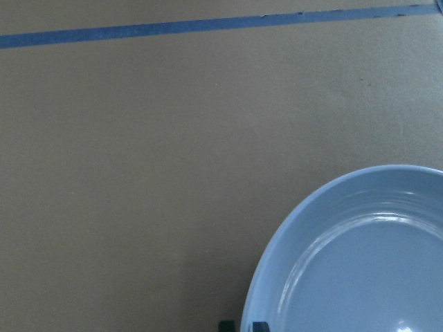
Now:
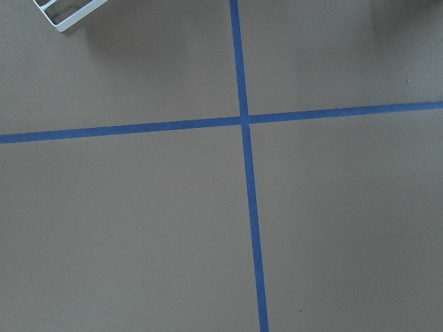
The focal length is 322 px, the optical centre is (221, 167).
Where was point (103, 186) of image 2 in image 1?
out of view
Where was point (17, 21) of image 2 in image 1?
out of view
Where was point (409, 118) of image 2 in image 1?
[226, 43]
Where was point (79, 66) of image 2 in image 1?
out of view
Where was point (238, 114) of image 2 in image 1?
out of view
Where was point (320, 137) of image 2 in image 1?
[52, 80]
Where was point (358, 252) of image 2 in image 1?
[149, 310]
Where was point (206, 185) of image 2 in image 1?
out of view
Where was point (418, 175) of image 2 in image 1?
[258, 133]
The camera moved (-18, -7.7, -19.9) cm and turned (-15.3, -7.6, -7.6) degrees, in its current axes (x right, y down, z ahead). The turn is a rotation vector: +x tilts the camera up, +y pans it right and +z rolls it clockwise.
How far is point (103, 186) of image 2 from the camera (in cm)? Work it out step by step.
Same point in image 1: out of view, so can't triangulate
Depth ≈ 36.2 cm
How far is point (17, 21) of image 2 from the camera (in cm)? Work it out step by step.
Same point in image 1: out of view, so can't triangulate
Depth ≈ 36.3 cm
